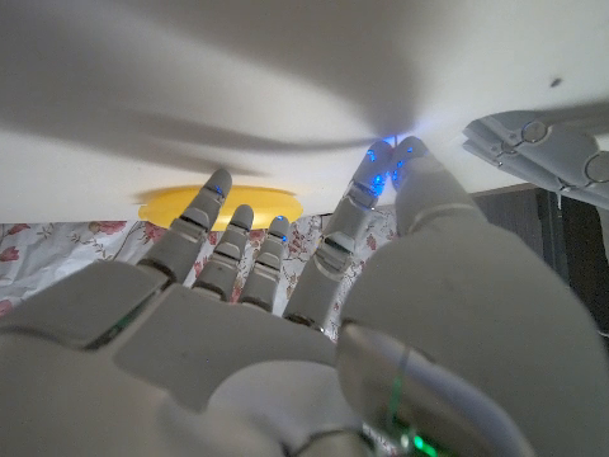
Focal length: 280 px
Input: Work out how far the surface at 131,226 is from the camera's viewpoint.
Output: It's 47.2cm away.
Input: Camera-to-surface at 530,170 range?
Output: It's about 16.2cm away.
Input: the depth at the surface at 372,178?
Output: About 13.1cm.
